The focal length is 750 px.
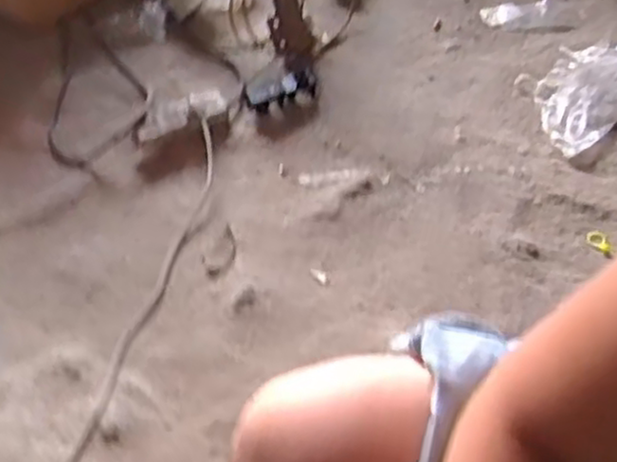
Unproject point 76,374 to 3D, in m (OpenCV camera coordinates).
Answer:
(-0.322, 0.200, 1.043)

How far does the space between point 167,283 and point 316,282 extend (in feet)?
0.735

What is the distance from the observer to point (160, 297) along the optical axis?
43.93 inches

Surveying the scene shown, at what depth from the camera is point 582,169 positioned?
1.195 meters

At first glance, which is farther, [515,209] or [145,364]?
[515,209]

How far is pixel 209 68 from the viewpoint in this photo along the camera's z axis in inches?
58.96

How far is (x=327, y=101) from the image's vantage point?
4.314 feet

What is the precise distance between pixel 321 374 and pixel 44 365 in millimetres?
715

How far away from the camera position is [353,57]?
1417 millimetres

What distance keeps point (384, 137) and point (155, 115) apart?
402 millimetres

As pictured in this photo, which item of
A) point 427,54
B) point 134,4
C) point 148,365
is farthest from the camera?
point 134,4

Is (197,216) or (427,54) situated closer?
(197,216)

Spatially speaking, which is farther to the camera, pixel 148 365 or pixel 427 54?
pixel 427 54

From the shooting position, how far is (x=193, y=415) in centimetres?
99.3

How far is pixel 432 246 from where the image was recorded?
1.125m

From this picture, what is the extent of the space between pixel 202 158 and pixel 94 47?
0.440 meters

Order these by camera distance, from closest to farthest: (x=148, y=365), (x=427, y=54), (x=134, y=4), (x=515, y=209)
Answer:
1. (x=148, y=365)
2. (x=515, y=209)
3. (x=427, y=54)
4. (x=134, y=4)

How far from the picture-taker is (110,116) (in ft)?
4.514

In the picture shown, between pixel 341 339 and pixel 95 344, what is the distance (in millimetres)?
354

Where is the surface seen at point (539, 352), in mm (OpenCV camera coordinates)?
(107, 56, 342)

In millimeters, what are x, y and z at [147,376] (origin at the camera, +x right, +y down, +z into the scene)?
(-223, 201, 1034)

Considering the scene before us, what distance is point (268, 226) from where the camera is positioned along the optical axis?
3.914 ft

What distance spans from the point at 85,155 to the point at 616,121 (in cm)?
91.2
